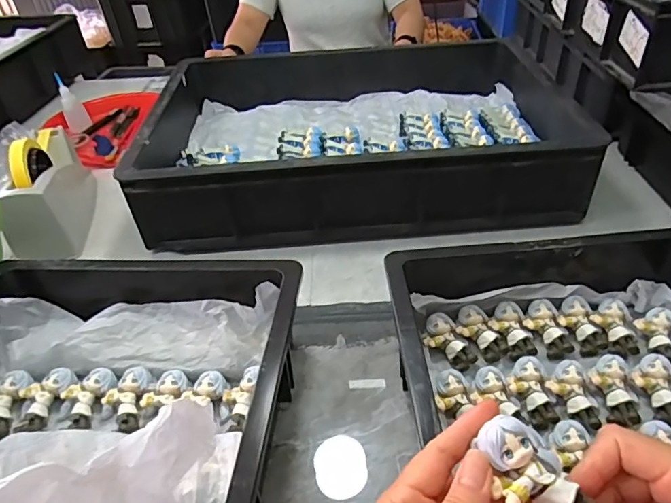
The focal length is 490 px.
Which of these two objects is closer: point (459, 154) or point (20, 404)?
point (20, 404)

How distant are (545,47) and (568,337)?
29.13 inches

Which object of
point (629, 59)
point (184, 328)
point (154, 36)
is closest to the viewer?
point (184, 328)

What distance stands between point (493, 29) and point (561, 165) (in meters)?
1.761

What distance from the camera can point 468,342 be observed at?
1.598 feet

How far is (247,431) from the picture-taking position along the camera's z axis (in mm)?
339

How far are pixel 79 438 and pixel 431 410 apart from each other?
28.7 cm

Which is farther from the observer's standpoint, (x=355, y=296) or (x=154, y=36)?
(x=154, y=36)

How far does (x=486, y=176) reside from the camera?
23.14 inches

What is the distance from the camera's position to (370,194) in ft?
1.999

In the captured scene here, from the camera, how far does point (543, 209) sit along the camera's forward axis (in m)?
0.623

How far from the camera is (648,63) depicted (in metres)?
0.619

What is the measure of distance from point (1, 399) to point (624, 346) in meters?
0.578

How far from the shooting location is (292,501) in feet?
1.284

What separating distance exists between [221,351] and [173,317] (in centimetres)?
6.6

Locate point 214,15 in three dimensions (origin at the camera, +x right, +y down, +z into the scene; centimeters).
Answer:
(-53.0, -104.0, 220.8)

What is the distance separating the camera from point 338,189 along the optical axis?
1.984ft

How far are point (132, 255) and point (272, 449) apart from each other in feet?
1.123

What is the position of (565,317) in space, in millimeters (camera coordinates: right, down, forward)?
(232, 67, 487)

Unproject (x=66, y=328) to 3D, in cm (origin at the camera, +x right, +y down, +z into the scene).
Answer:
(-26.2, 7.5, 49.7)

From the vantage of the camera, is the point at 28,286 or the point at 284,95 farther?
the point at 284,95

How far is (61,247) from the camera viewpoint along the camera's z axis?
64.7 cm

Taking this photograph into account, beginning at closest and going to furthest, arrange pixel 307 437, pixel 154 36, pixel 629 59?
pixel 307 437
pixel 629 59
pixel 154 36
